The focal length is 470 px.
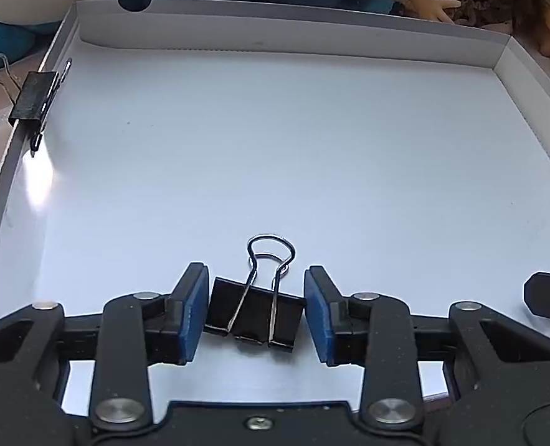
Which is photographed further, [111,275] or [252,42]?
[252,42]

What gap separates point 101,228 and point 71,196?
0.02 meters

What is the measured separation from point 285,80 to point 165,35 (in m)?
0.08

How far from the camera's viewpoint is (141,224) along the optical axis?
0.19 metres

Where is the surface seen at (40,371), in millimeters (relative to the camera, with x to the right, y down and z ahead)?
(-42, 28, 73)

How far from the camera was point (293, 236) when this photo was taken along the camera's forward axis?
0.20 meters

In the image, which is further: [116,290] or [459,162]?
[459,162]

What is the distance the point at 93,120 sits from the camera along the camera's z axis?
0.703 ft

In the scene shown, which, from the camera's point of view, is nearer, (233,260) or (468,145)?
(233,260)

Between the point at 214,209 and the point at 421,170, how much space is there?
0.11 metres

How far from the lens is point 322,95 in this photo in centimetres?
25.6

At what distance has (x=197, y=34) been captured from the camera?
25.8cm

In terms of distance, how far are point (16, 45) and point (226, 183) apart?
0.558 feet

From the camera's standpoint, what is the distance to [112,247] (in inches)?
6.95

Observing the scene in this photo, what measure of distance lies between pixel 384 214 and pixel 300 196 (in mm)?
40

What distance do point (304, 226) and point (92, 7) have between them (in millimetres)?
175

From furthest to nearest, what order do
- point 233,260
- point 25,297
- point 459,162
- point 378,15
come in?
point 378,15 → point 459,162 → point 233,260 → point 25,297

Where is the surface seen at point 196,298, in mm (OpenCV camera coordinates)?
(-21, 20, 122)

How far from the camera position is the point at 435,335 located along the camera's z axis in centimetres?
9.6

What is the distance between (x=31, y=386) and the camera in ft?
0.21

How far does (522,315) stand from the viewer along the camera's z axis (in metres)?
0.19

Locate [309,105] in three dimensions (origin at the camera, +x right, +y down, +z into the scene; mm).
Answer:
(19, -64, 249)

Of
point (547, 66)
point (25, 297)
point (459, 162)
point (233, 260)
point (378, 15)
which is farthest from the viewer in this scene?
point (547, 66)
